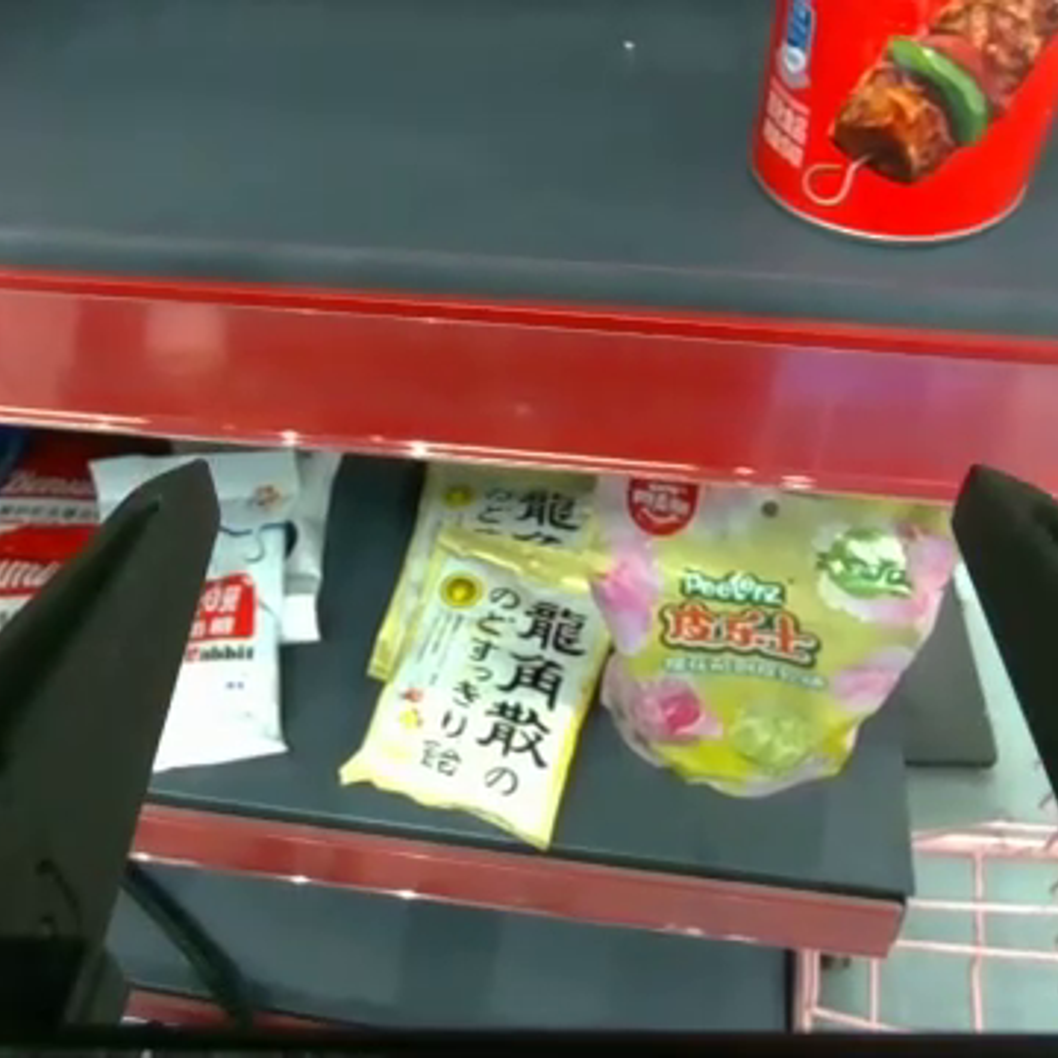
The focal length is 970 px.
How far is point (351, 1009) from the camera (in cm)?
88.3
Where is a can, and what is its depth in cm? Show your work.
Pixel: (912, 92)
Endpoints: (759, 121), (1050, 121)
Apparent size = 1050 - 759 = 291 px
Actual size ≈ 6.1 cm
Distance from the camera = focal length * actual size / apparent size = 970 * 6.1 / 291 = 20.3 cm
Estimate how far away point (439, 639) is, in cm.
61.4
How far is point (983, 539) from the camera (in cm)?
12.3
